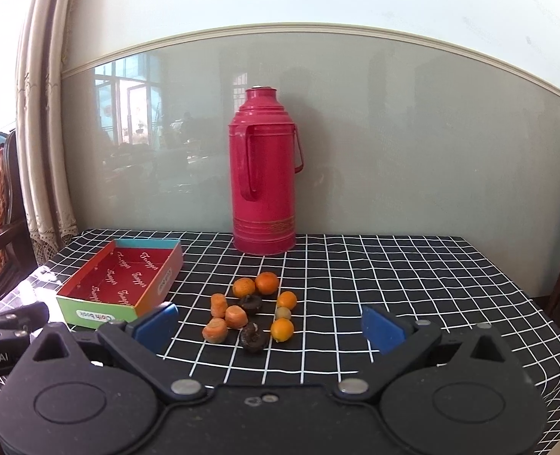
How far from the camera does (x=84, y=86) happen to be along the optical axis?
0.655 meters

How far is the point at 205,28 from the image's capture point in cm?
59.7

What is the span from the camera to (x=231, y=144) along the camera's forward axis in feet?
1.882

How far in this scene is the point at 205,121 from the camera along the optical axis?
68.1 cm

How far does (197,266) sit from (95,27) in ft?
2.764

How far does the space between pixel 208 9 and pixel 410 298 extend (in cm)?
83.4

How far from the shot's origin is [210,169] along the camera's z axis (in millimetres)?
721

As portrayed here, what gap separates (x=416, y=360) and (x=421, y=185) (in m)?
0.726

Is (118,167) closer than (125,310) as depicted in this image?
No

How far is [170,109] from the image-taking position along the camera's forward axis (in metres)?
0.675

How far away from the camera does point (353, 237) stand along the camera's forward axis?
2.351 ft

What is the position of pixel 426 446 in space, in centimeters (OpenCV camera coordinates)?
(2.6, 3.8, 3.4)

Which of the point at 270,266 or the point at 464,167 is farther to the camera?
the point at 464,167

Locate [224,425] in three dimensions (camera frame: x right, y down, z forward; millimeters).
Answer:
(-10, 37, 43)

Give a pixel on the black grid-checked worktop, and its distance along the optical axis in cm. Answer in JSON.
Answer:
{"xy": [392, 285], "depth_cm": 50.2}

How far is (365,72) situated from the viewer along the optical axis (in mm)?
609

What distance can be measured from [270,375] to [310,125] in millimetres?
565

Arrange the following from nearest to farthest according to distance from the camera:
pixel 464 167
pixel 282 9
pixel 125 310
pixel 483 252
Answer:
pixel 125 310
pixel 282 9
pixel 464 167
pixel 483 252
